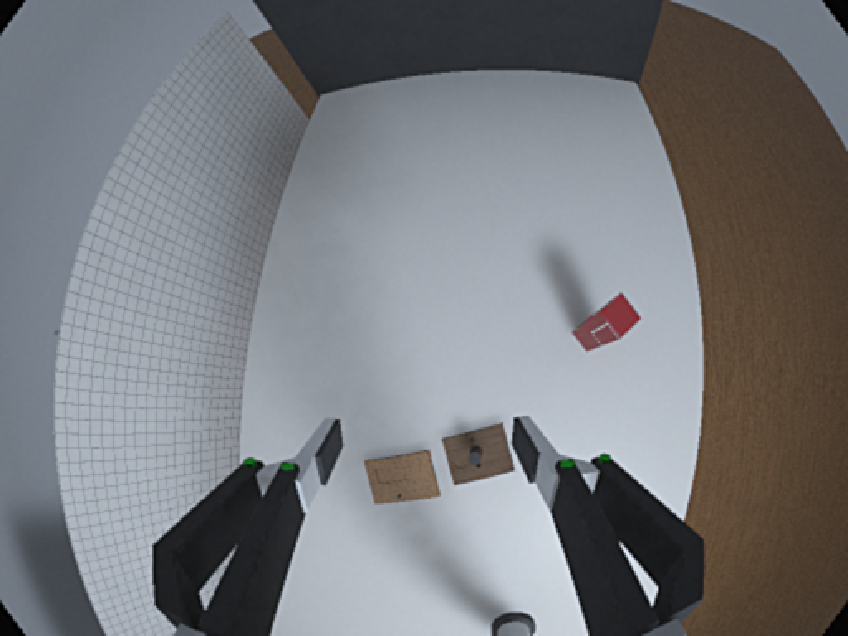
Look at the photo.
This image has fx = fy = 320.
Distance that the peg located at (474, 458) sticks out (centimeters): 5.6 centimeters
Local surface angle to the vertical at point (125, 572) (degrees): 0°
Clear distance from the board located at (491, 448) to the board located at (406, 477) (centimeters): 2.8 centimeters
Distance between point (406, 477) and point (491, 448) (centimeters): 15.9 centimeters
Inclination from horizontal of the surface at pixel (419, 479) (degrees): 0°
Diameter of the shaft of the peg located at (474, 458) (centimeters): 2.1 centimeters
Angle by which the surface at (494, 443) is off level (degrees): 0°
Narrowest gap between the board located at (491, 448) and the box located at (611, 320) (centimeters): 18.9 centimeters
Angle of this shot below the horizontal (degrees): 72°
